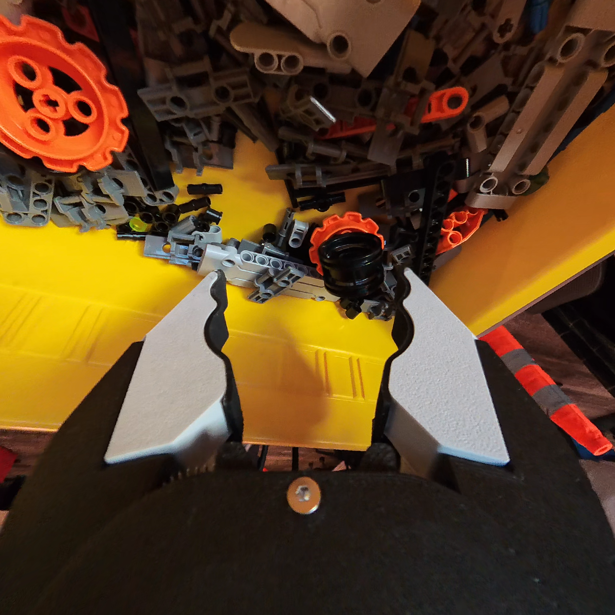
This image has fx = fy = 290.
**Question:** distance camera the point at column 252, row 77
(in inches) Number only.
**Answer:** 3.8

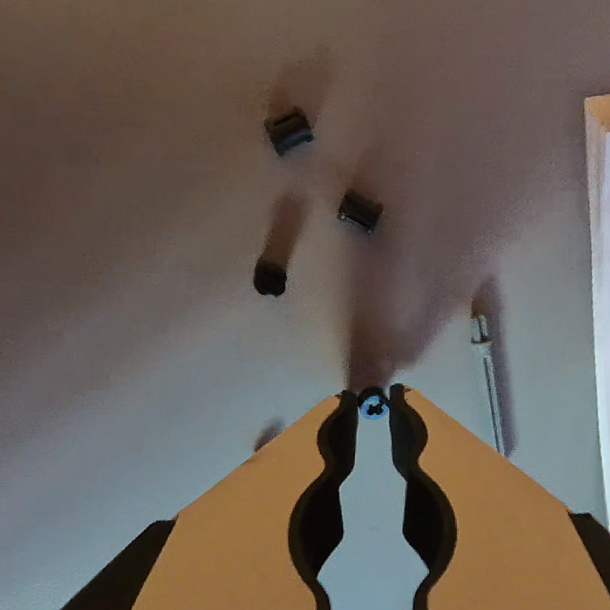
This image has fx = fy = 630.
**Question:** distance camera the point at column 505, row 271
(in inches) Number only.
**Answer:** 6.1

